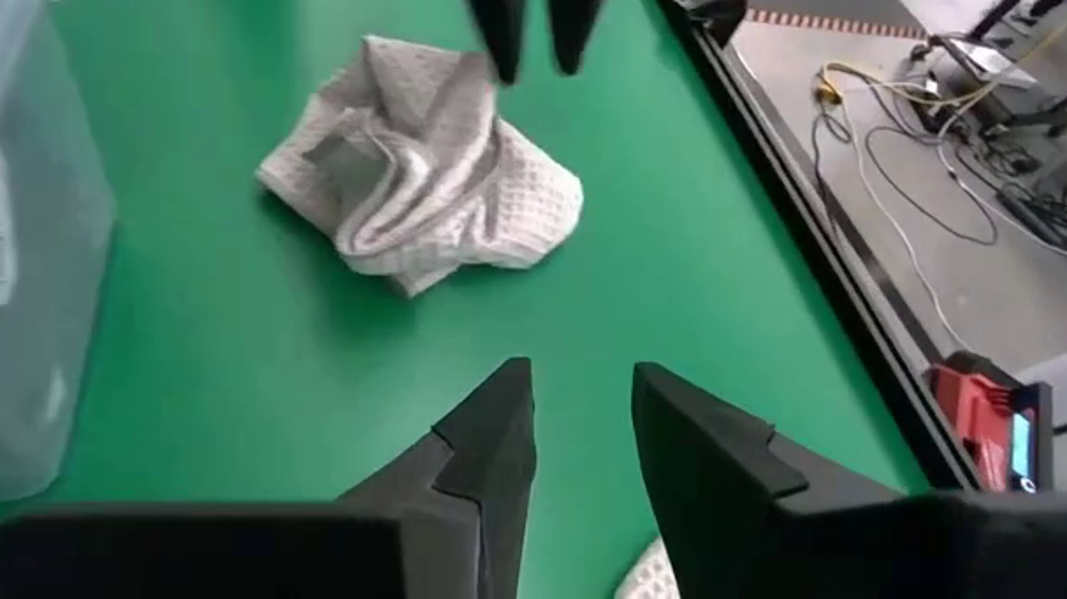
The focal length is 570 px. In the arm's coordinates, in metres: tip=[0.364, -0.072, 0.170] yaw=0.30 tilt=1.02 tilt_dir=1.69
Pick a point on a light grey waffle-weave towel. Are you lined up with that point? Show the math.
Light grey waffle-weave towel: at (431, 192)
Where the gripper would land, going straight down: (447, 559)
Gap right in the image ≈ -0.032 m
Gap up in the image ≈ 0.137 m
Image right, in the arm's axes = (cos(yaw), sin(yaw)) = (cos(0.30), sin(0.30)) = (0.955, 0.296)
Image up, in the arm's axes = (-sin(yaw), cos(yaw)) = (-0.296, 0.955)
Move = gap right * image right + gap up * image up = -0.032 * (0.955, 0.296) + 0.137 * (-0.296, 0.955) = (-0.071, 0.121) m
New position = tip + move = (0.364, -0.072) + (-0.071, 0.121) = (0.293, 0.049) m
Distance to move = sqrt((-0.071)^2 + 0.121^2) = 0.140 m
Lined up (within 0.02 m)? 0.140 >= 0.02, so no
